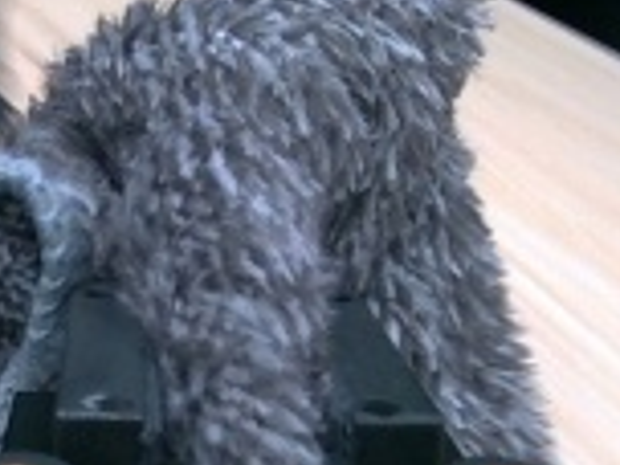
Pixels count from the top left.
Q: What depth does the camera see the spot at (18,365) at, in millimeters? Number only.
A: 96
Q: How far are the spot at (218,116) and the spot at (18,365) from each other, in millimeters? Number only.
A: 35
Q: How far is it from the spot at (581,373) over to the spot at (499,10), in millimeters? Number only.
A: 336
Q: I need the actual distance from the spot at (593,177) to the spot at (552,181), not the on-screen one. Give it in millimeters. Number only.
A: 25
Q: If I'm looking through this camera, how far away is the spot at (532,104), in millimeters? Number only.
A: 507
Q: Range to the spot at (552,181), in millimeters? Number only.
A: 444
Q: Now determine: the spot at (218,116) or the spot at (499,10), which is farther from the camera?
A: spot at (499,10)
